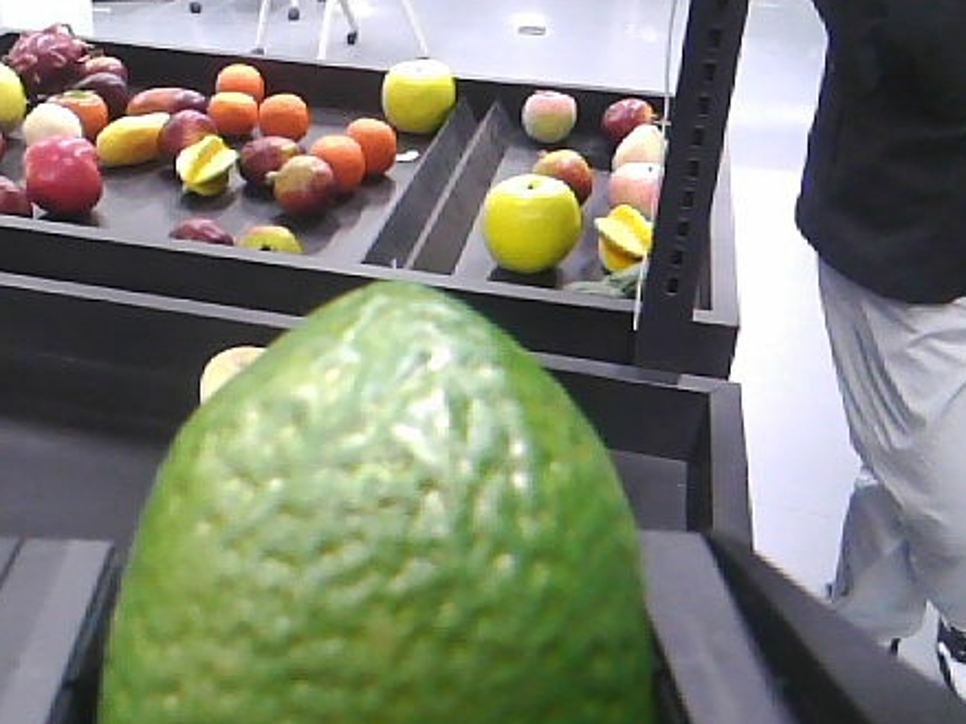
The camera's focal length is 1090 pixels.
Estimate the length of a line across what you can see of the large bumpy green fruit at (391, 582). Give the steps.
Real size ≈ 4.7 cm
Edge pixels: (122, 582), (641, 582)
Size in the image = 641 - 122 = 519 px
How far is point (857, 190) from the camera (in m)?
1.09
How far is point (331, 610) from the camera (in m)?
0.09
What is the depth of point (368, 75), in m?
1.70
